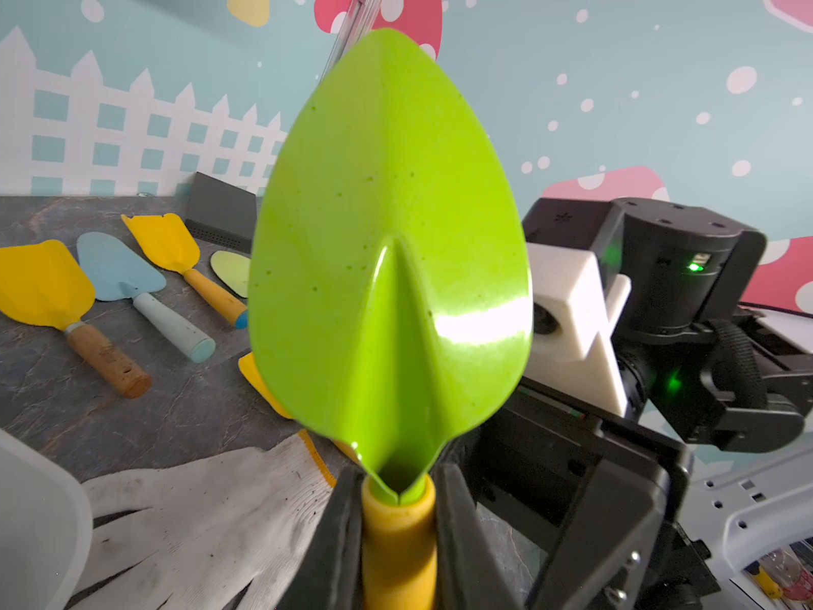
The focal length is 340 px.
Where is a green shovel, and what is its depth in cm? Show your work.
Location: (392, 299)
Edge pixels: (279, 157), (515, 385)
Span in pixels = √((515 - 279)² + (385 - 157)²) = 328 px
True span ≈ 7.0 cm
Depth = focal length × true span / span in pixels = 340 × 7.0 / 328 = 7.3 cm
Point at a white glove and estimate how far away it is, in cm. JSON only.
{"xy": [219, 528], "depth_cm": 25.4}
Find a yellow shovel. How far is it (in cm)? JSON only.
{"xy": [40, 288], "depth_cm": 31.0}
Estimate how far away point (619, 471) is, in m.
0.12
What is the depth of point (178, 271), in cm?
42.8
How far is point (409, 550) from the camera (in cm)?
6.9
